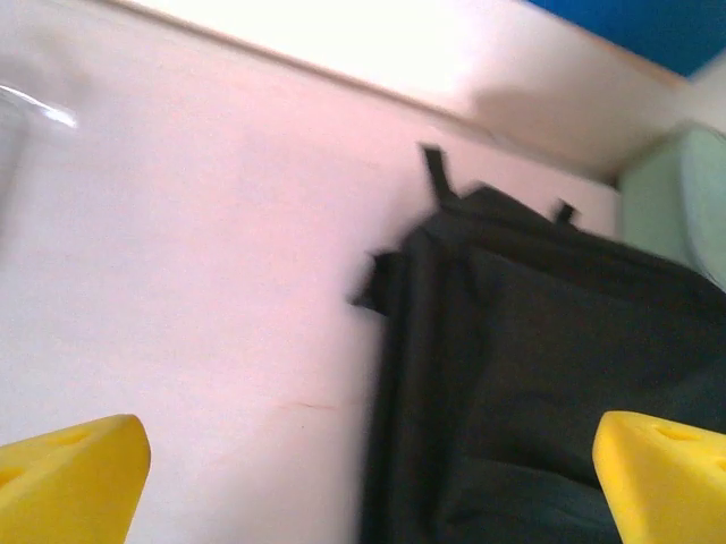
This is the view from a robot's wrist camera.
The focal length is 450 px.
<question>Distance, the point at (372,291) to the point at (491,490)? In centimetres, please. A rough figure will do.</question>
<answer>15 centimeters.</answer>
<question>What is the range offset of the point at (366,356) behind the point at (491,490)? In centimetres, please. A rough figure will do.</question>
<answer>9 centimeters.</answer>
<question>Estimate the camera's range to the point at (246,109). In centimetres, please. A rough figure will do.</question>
<answer>39 centimeters.</answer>
